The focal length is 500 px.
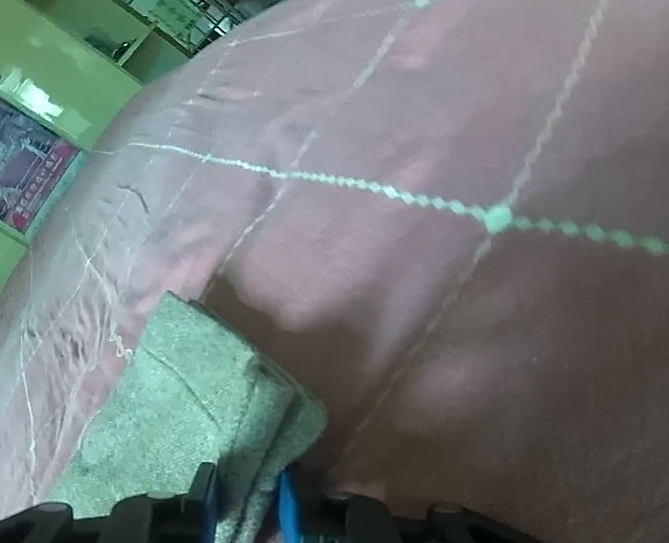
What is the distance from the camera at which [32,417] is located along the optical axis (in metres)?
0.401

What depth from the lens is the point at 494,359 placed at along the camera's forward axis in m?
0.147

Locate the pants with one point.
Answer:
(182,397)

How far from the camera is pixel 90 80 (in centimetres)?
173.5

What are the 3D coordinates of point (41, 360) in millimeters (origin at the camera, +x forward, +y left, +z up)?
(473, 317, -89)

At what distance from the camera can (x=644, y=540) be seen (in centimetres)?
8.7

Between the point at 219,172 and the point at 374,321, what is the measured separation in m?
0.261

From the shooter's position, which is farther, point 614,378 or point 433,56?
point 433,56

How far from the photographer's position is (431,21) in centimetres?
31.1

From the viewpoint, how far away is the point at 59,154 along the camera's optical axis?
1731mm

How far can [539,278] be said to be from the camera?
6.04 inches

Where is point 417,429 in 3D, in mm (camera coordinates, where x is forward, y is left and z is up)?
(150, -27, -48)

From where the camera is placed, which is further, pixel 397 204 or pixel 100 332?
pixel 100 332

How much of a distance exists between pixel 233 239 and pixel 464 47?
0.613 feet

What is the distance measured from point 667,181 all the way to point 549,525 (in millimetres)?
114

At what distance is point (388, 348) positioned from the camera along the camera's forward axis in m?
0.179

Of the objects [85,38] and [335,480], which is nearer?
[335,480]

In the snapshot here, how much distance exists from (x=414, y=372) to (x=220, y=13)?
4560 millimetres
